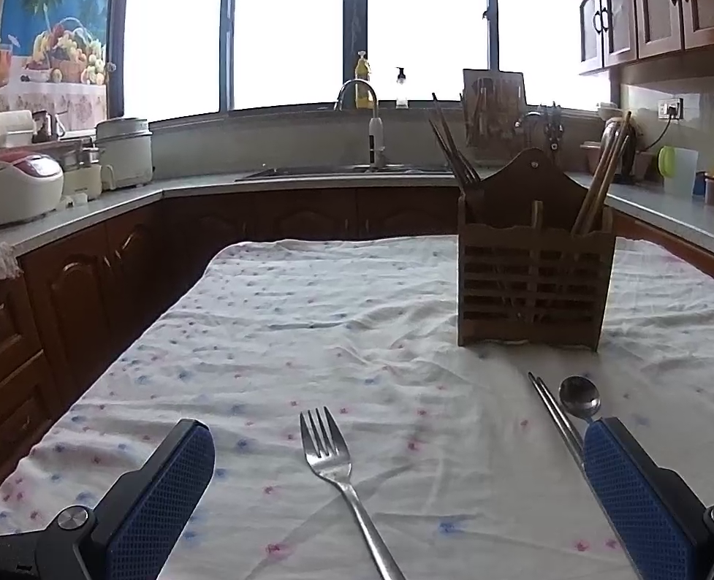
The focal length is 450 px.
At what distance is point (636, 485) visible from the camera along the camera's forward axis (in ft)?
0.23

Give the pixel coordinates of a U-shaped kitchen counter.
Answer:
[115, 210]

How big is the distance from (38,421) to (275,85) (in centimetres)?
181.9

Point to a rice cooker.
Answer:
(16,188)

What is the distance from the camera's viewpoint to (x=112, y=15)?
187.2 cm

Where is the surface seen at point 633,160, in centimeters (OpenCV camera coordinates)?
(94.8, -45.7, 130.2)

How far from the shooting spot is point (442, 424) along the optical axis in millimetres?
307

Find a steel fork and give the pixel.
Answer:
[367, 524]

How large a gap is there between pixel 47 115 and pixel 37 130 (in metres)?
0.09

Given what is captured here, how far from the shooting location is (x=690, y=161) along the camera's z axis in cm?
111.3

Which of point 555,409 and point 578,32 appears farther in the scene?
point 578,32

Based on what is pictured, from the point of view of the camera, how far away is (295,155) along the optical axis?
6.592ft

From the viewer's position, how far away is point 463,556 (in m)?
0.20

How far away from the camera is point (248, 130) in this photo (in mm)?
2004

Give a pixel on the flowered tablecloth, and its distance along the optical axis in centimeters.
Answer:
(319,341), 43.7 centimeters

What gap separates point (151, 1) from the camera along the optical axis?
1910 mm

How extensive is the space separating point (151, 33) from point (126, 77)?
0.911 feet

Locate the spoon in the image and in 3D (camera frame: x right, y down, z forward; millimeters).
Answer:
[580, 396], at (168, 81, 303)

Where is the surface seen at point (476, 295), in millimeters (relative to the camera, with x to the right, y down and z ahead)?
(110, 5, 406)

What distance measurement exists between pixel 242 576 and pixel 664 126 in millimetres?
2051

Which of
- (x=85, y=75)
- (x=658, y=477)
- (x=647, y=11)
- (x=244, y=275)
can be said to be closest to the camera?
(x=658, y=477)

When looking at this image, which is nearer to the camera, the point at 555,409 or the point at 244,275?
the point at 555,409
